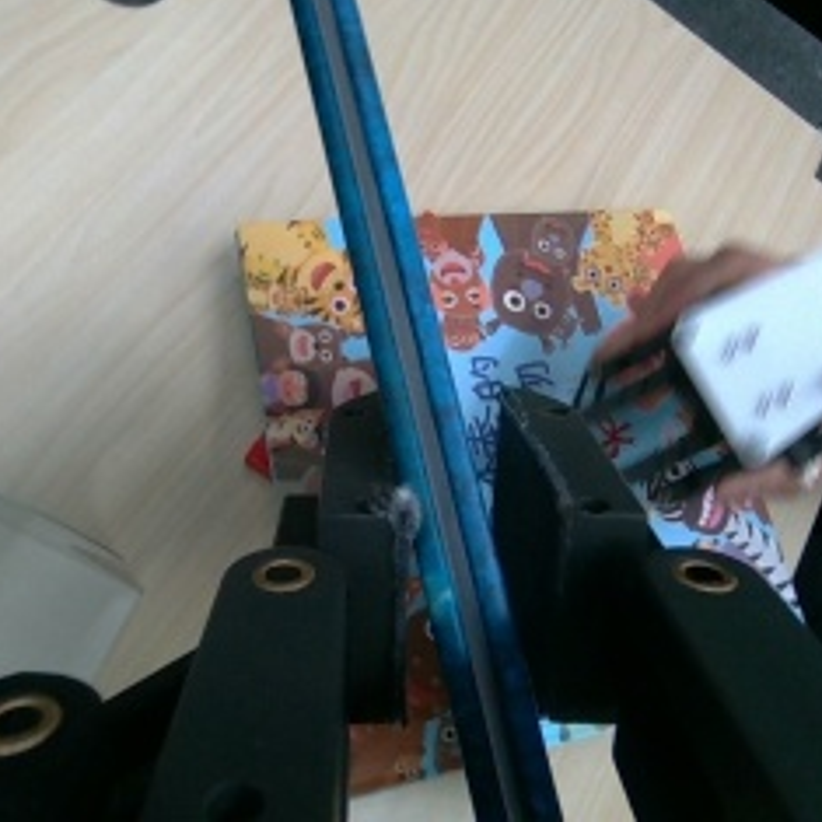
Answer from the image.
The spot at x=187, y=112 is 0 cm above the table.
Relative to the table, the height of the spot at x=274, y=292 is 3 cm.
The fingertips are 27 cm off the table.
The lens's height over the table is 37 cm.
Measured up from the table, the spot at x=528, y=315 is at 3 cm.
